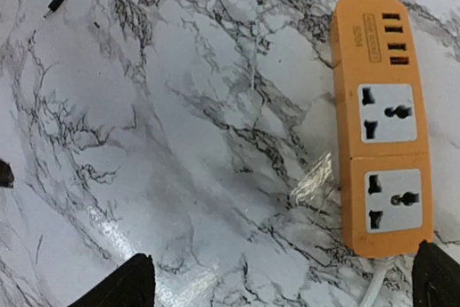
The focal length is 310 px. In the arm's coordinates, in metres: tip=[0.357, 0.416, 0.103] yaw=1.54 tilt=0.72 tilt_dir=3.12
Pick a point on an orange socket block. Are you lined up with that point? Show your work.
Orange socket block: at (381, 112)
Where the gripper would land, going straight down: (279, 240)
Gap right in the image: about 0.059 m
Gap up in the image: about 0.071 m
Image right, in the arm's axes = (cos(yaw), sin(yaw)) = (cos(1.54), sin(1.54)) = (0.031, 1.000)
Image up, in the arm's axes = (-sin(yaw), cos(yaw)) = (-1.000, 0.031)
Move = gap right * image right + gap up * image up = 0.059 * (0.031, 1.000) + 0.071 * (-1.000, 0.031) = (-0.069, 0.061) m
Target = tip + move = (0.357, 0.416) + (-0.069, 0.061) = (0.288, 0.477) m
Length of the move = sqrt((-0.069)^2 + 0.061^2) = 0.092 m
Lined up (within 0.02 m)? 0.092 >= 0.02, so no
